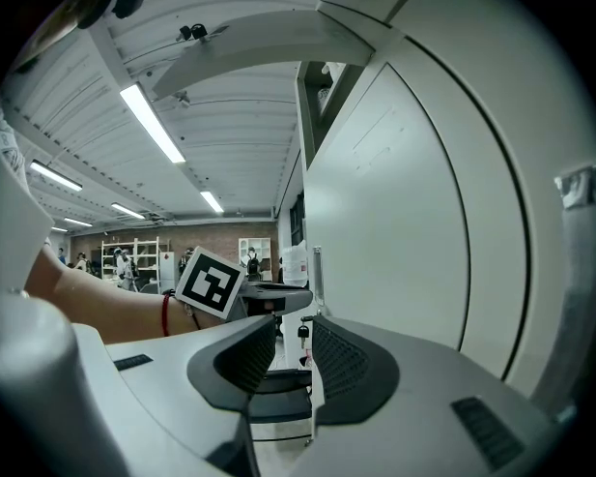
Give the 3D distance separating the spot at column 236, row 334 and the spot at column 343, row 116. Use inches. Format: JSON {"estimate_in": 10}
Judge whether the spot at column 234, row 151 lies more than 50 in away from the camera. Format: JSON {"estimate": true}
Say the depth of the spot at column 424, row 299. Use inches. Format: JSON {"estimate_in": 3}
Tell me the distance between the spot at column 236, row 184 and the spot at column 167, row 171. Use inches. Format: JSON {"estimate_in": 57}
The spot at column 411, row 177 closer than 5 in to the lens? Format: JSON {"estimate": true}
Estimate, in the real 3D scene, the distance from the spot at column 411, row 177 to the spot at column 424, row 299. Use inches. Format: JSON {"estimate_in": 3}
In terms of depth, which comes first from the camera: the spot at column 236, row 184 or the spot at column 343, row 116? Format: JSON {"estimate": "spot at column 343, row 116"}
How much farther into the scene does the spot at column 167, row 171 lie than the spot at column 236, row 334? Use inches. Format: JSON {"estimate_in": 80}
